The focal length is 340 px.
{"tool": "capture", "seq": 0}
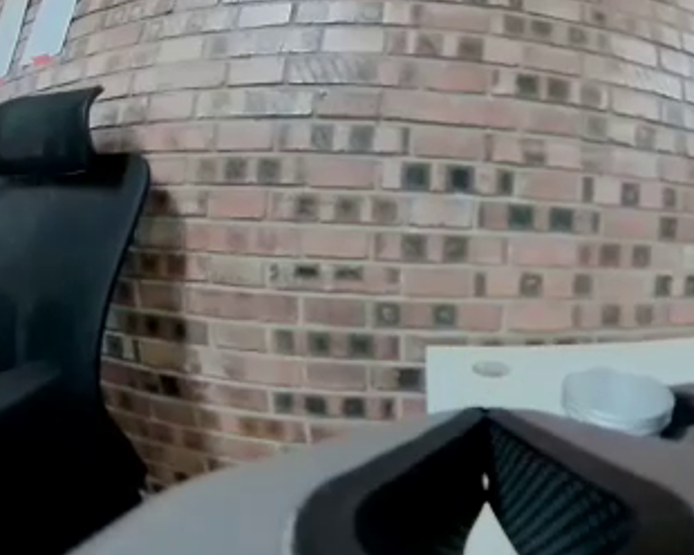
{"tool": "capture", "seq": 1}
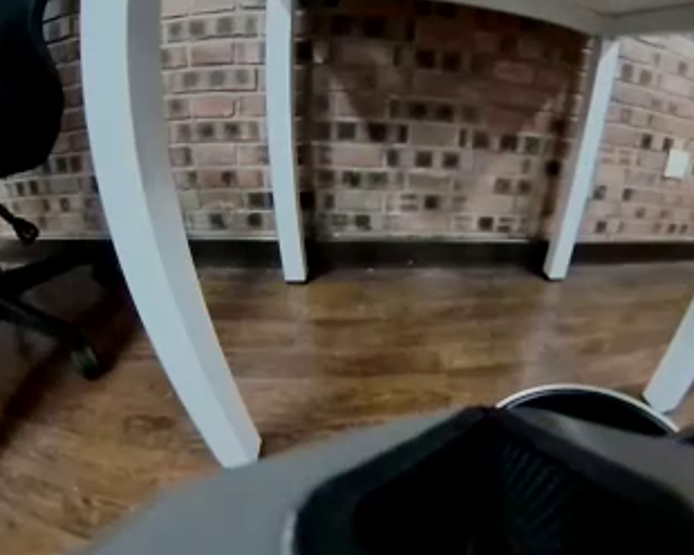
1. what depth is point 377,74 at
About 26.1 in.
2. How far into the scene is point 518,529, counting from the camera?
About 3.1 in.
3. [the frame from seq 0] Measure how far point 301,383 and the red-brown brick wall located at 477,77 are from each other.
About 24.0 in.
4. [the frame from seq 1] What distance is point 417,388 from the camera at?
About 22.7 in.
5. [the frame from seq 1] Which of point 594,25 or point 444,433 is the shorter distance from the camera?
Point 444,433.
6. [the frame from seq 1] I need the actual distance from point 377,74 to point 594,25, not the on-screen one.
About 19.6 in.
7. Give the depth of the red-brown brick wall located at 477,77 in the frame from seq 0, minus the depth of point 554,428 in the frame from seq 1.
15.3 in.
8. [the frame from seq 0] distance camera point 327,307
About 22.8 in.
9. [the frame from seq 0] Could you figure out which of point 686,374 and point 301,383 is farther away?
Point 301,383.
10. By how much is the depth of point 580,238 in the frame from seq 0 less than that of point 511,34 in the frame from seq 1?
4.0 in.
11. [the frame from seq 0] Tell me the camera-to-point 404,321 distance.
About 21.8 in.
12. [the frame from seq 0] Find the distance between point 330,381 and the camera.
About 23.4 in.
